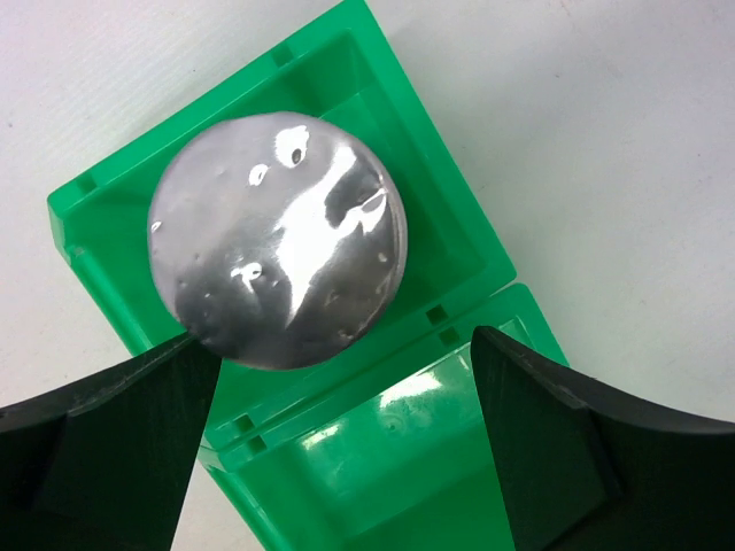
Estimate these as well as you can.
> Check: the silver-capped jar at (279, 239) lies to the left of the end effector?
Yes.
